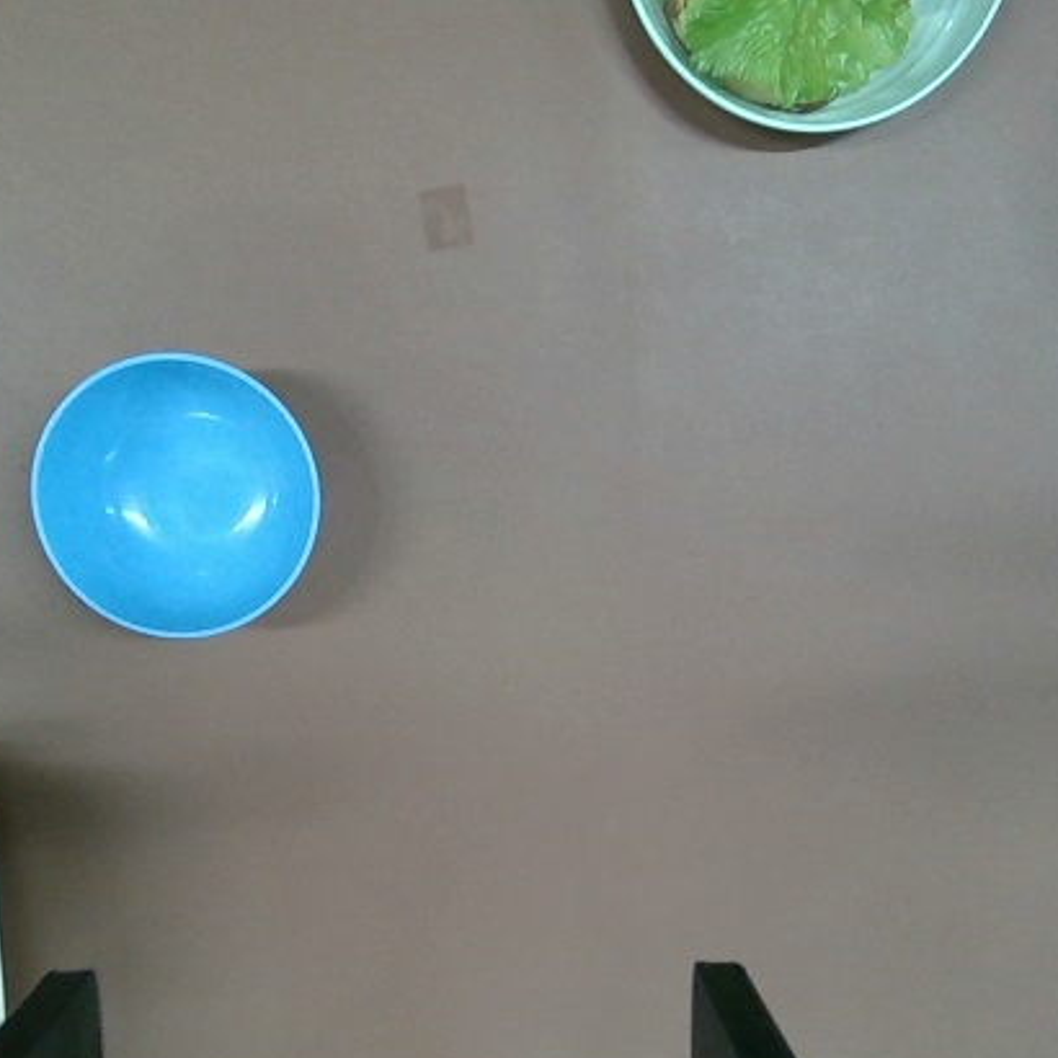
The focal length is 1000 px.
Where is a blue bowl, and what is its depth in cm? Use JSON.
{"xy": [174, 468], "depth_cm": 51.8}
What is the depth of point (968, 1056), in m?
0.61
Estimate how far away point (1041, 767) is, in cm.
58.1
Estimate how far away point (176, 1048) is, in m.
0.58
